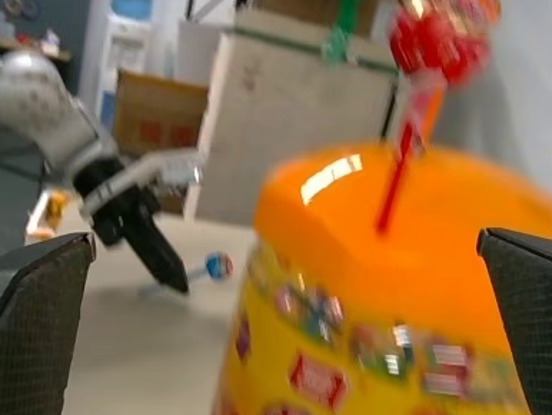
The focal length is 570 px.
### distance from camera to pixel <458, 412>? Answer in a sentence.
The range from the camera to pixel <458, 412> is 7.1 inches.

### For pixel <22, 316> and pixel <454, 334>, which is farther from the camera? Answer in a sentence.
Of pixel <22, 316> and pixel <454, 334>, the one farther from the camera is pixel <454, 334>.

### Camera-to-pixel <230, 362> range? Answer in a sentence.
In this image, the depth of pixel <230, 362> is roughly 9.2 inches.

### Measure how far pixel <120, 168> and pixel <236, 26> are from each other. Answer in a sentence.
Going straight from pixel <120, 168> to pixel <236, 26> covers 28.1 inches.

